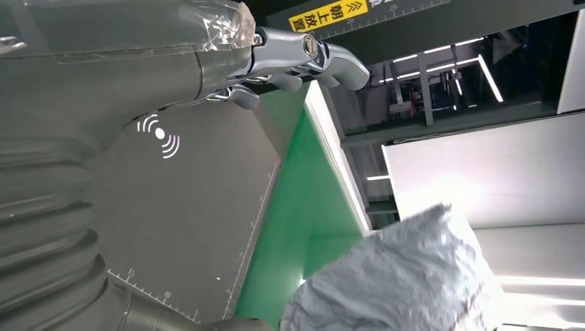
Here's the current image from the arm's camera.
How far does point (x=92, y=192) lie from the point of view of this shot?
212 millimetres

